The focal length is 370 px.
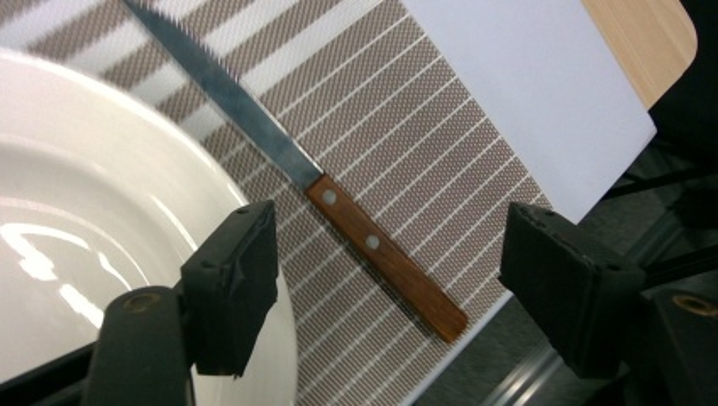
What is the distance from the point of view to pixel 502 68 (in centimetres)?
19.1

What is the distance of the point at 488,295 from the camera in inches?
7.37

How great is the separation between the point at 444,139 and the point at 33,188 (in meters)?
0.168

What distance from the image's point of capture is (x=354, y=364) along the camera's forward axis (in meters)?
0.171

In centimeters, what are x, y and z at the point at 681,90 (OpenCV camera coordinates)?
(45.0, -15.6, 50.9)

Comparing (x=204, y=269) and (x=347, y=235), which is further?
(x=347, y=235)

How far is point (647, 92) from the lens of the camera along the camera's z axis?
0.788 feet

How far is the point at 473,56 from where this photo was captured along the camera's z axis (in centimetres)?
18.7

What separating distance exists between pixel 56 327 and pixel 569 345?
0.551 ft

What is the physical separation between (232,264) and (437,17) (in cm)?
16.6

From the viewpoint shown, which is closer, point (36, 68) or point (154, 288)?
point (154, 288)

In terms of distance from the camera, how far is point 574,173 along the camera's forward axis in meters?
0.200

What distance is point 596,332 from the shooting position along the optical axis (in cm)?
6.9

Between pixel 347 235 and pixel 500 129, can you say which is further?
pixel 500 129

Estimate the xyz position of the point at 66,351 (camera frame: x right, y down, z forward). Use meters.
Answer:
(-0.109, 0.056, 0.137)

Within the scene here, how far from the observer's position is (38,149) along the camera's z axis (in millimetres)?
120

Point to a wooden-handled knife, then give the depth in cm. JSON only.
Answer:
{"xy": [373, 246], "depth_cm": 16.2}

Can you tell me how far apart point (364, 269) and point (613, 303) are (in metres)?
0.114
